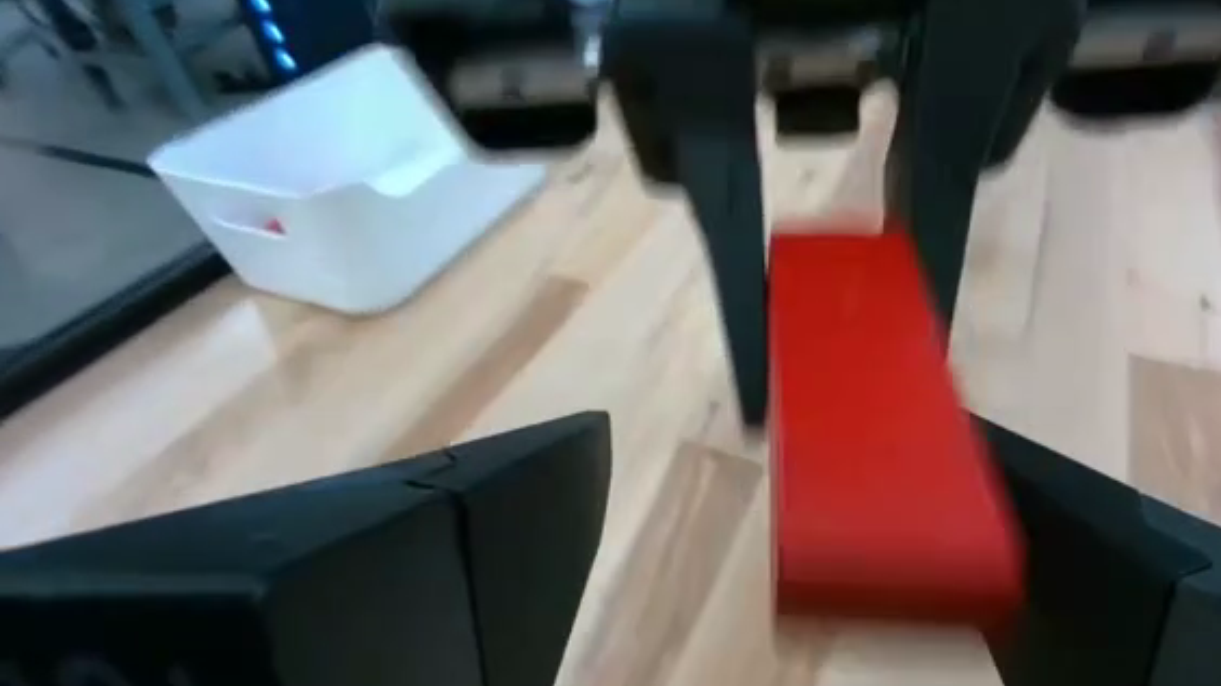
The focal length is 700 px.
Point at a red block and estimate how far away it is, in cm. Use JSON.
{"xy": [897, 535], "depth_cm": 7.3}
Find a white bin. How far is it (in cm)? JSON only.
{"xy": [386, 202], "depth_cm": 36.5}
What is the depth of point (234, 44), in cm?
322.5
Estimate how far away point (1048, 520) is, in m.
0.07
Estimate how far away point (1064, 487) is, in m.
0.07
